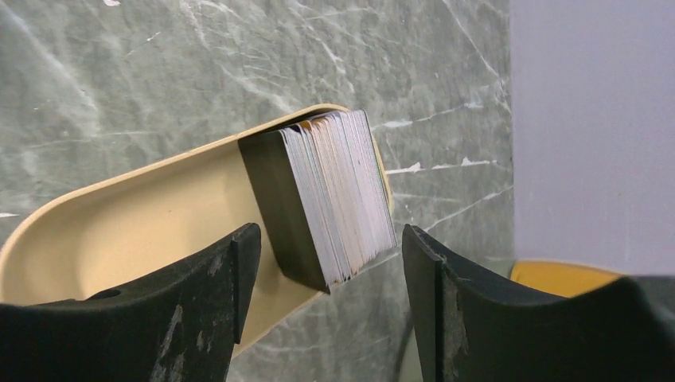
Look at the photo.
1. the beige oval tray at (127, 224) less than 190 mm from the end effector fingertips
Yes
